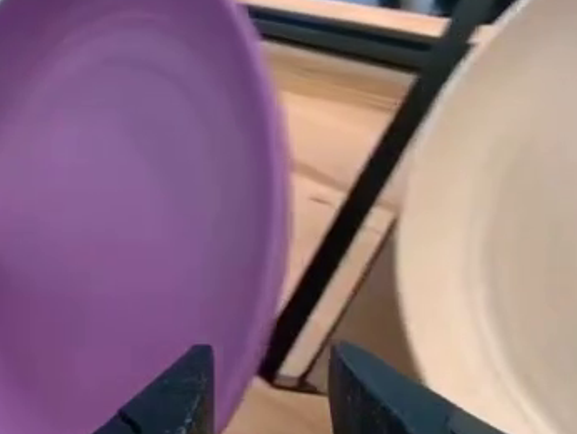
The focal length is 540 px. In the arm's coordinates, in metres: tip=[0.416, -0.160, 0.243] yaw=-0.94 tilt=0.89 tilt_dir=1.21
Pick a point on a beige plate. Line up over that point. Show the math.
Beige plate: pixel (571, 232)
Going straight down, the gripper lands at: (410, 411)
Error right in the picture ≈ 0.059 m
Error up in the picture ≈ 0.054 m
Picture right, in the arm's axes = (cos(yaw), sin(yaw)) = (cos(-0.94), sin(-0.94)) = (0.590, -0.808)
Picture up, in the arm's axes = (-sin(yaw), cos(yaw)) = (0.808, 0.590)
Move = error right · picture right + error up · picture up = 0.059 · (0.590, -0.808) + 0.054 · (0.808, 0.590) = (0.078, -0.016) m
Target = tip + move = (0.416, -0.160) + (0.078, -0.016) = (0.494, -0.176) m
Length of the move = √(0.078² + (-0.016)²) = 0.080 m
Lined up to begin with (within 0.02 m)? 0.080 ≥ 0.02, so no
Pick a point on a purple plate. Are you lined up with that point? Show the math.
Purple plate: pixel (104, 172)
Going straight down, the gripper lands at: (410, 411)
Error right in the picture ≈ -0.084 m
Error up in the picture ≈ 0.086 m
Picture right, in the arm's axes = (cos(yaw), sin(yaw)) = (cos(-0.94), sin(-0.94)) = (0.590, -0.808)
Picture up, in the arm's axes = (-sin(yaw), cos(yaw)) = (0.808, 0.590)
Move = error right · picture right + error up · picture up = -0.084 · (0.590, -0.808) + 0.086 · (0.808, 0.590) = (0.020, 0.119) m
Target = tip + move = (0.416, -0.160) + (0.020, 0.119) = (0.436, -0.041) m
Length of the move = √(0.020² + 0.119²) = 0.121 m
Lined up (within 0.02 m)? 0.121 ≥ 0.02, so no
